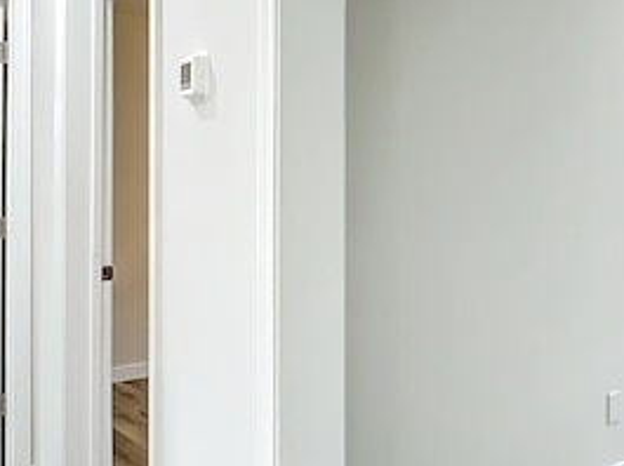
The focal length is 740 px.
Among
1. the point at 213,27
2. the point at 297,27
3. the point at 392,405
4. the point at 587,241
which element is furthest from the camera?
the point at 587,241

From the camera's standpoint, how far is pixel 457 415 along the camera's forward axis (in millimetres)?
2456

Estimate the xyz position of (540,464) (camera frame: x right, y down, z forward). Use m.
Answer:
(0.86, 0.86, 2.70)

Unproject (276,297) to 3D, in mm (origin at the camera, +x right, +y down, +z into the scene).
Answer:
(-65, 135, 1605)

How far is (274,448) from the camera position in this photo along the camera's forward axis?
161cm

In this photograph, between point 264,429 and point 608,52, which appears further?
point 608,52

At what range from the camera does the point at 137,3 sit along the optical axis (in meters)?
4.88

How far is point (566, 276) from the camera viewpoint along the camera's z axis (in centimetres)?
274

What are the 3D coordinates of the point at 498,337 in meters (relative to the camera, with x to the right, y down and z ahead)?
(0.66, 0.36, 2.54)

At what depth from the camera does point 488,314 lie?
2.52 metres

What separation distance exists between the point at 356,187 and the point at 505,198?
0.64 m

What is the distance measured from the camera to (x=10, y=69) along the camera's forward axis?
3.30 m

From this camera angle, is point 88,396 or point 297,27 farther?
point 88,396

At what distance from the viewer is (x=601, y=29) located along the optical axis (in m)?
2.83

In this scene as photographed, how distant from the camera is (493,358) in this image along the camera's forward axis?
2536 millimetres

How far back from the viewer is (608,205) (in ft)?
9.42

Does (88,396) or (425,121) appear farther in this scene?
(88,396)

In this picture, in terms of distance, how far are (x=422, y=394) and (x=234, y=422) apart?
77cm

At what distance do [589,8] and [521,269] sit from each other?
1089 mm

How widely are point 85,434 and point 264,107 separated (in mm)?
1863

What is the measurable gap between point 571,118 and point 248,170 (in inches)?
60.6

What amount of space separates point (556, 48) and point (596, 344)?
117 cm

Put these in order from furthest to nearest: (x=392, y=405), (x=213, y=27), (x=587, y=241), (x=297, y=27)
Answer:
(x=587, y=241) → (x=392, y=405) → (x=213, y=27) → (x=297, y=27)
